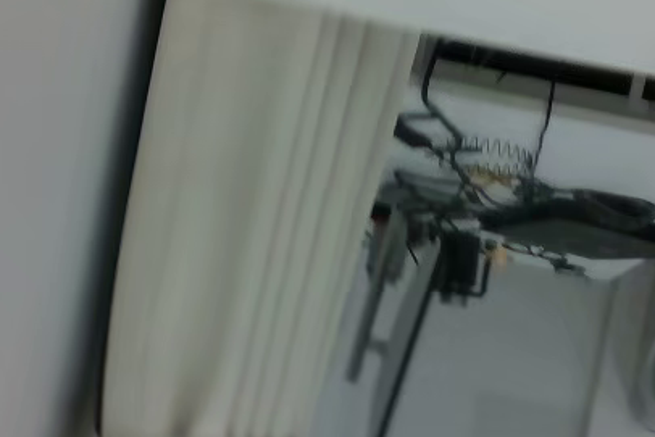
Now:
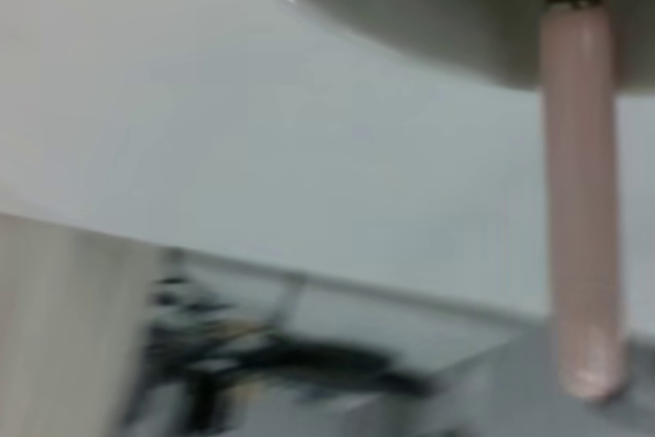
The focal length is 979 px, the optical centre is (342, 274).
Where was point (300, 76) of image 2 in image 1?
out of view
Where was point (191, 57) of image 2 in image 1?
out of view
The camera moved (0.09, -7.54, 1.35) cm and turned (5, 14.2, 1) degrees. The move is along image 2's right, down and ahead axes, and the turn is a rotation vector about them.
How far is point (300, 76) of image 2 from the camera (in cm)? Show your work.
Match in image 1: out of view, so can't triangulate
Depth by eye ≈ 35.8 cm
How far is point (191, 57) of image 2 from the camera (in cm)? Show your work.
Match in image 1: out of view, so can't triangulate
Depth by eye ≈ 35.7 cm
